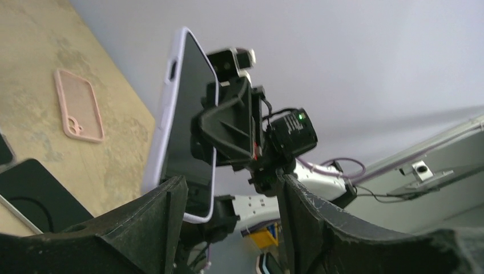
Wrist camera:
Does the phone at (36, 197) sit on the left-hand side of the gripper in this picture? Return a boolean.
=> true
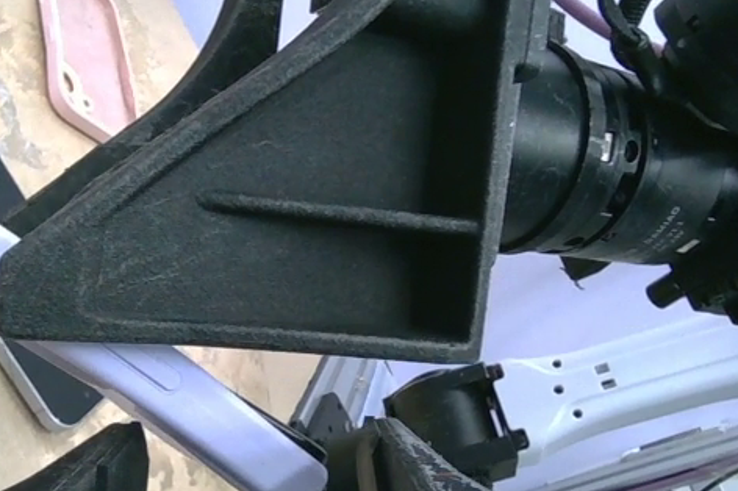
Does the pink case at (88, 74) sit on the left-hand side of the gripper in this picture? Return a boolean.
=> true
